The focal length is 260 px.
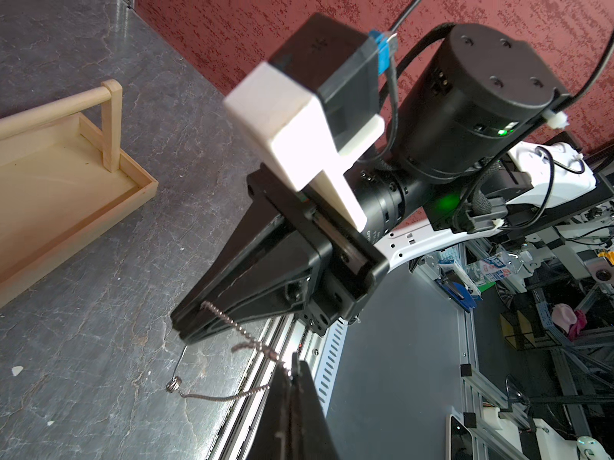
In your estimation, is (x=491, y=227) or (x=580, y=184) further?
(x=580, y=184)

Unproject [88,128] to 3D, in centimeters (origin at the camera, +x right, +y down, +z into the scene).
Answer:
(-34.0, -14.7, 38.0)

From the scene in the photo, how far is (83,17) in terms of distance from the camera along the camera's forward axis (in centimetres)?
49.2

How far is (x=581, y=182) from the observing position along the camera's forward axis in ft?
1.034

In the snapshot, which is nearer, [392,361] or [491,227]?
[491,227]

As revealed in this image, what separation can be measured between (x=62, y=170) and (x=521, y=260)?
119.6cm

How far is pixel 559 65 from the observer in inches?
18.68

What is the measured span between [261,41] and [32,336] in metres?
0.653

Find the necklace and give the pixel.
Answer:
[259,347]

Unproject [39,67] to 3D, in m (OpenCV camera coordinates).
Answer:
(-0.446, -0.254, 0.402)

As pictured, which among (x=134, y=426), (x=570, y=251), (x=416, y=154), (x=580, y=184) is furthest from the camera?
(x=570, y=251)

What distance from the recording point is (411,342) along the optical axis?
647 millimetres

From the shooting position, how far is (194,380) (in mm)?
350

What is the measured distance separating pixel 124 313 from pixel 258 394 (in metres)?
0.222

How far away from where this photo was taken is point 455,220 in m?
0.216

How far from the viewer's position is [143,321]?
0.343 metres

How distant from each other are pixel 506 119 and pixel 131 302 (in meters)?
0.428

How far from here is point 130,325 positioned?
0.333 meters
